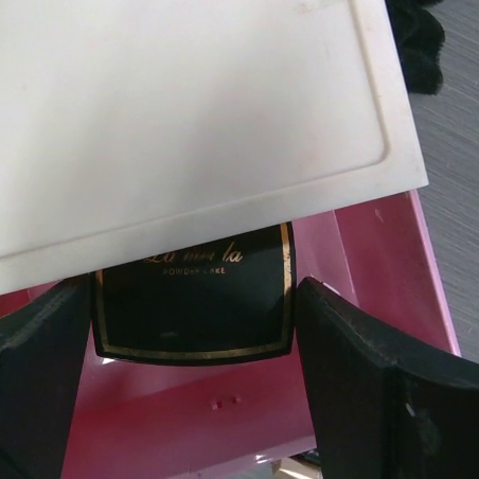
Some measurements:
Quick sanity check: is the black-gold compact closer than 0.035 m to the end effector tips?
yes

